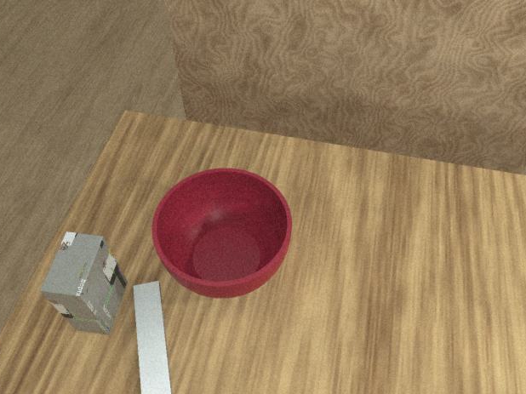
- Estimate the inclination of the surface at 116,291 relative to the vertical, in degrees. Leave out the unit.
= 0
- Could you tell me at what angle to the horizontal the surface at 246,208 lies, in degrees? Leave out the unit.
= 61
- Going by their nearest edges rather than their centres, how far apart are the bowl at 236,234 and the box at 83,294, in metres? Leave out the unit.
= 0.039
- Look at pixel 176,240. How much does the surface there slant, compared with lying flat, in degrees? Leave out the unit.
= 60
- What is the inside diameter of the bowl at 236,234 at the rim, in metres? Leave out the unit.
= 0.124
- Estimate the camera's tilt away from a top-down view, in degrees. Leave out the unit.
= 36
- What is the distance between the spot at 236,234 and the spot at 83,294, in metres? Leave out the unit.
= 0.181
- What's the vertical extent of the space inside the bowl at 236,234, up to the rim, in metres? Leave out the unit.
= 0.067
